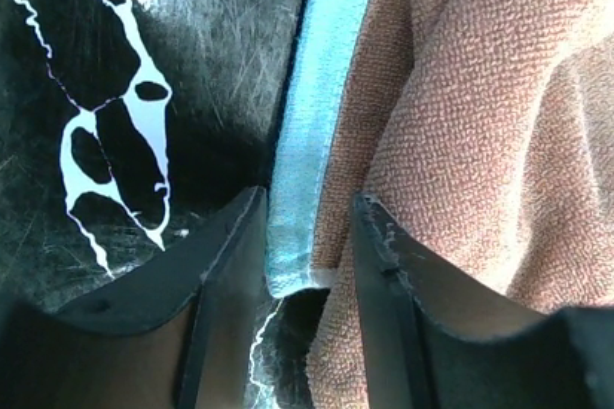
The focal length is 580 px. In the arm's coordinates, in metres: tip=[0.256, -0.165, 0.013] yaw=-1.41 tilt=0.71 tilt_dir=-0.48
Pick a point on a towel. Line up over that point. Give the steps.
Towel: at (513, 121)
Spot straight below the gripper: (298, 206)
Offset right in the picture ≈ 0.041 m
Offset up in the picture ≈ 0.027 m
Picture right, in the arm's axes = (cos(yaw), sin(yaw)) = (cos(-1.41), sin(-1.41)) = (0.160, -0.987)
Picture up, in the arm's axes = (-sin(yaw), cos(yaw)) = (0.987, 0.160)
Move = offset right × picture right + offset up × picture up = 0.041 × (0.160, -0.987) + 0.027 × (0.987, 0.160) = (0.033, -0.036) m
Goal = tip + move = (0.256, -0.165) + (0.033, -0.036) = (0.289, -0.201) m
Length of the move = √(0.033² + (-0.036)²) = 0.049 m
Lined up to begin with (within 0.02 m)? 0.049 ≥ 0.02, so no
